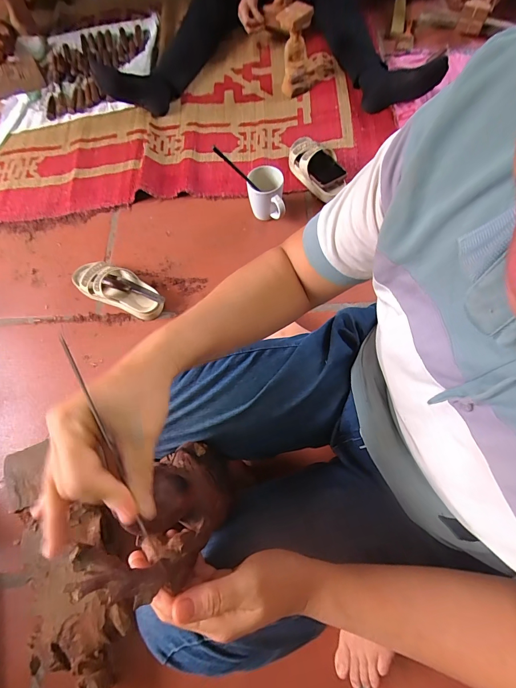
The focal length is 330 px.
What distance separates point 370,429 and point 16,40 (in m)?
1.566

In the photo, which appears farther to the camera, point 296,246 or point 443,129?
point 296,246

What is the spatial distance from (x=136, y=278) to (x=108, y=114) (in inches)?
24.95

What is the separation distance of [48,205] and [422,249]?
99.5cm

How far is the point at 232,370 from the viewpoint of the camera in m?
0.392

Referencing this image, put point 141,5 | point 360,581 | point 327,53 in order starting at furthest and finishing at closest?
point 141,5, point 327,53, point 360,581

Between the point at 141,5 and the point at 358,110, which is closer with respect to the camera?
the point at 358,110

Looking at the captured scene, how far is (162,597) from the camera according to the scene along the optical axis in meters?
0.245

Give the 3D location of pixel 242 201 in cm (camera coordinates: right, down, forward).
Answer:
(-4.0, -37.6, 87.8)

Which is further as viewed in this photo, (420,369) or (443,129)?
(420,369)

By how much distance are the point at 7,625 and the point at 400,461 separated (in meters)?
0.704

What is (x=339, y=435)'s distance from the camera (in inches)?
17.33

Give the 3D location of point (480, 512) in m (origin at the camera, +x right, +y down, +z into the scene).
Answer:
(0.156, 0.118, 0.235)

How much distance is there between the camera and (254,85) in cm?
103.8

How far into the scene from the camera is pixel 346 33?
39.87 inches

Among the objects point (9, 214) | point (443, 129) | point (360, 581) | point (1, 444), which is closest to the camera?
point (443, 129)

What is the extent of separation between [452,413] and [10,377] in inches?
33.05

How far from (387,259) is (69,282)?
78.2 cm

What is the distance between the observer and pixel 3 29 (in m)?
1.056

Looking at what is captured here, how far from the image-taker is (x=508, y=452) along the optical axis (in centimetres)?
21.1

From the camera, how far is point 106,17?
45.93 inches

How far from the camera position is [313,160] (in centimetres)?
82.8

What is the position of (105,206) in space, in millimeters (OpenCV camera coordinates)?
(-410, -370, 895)
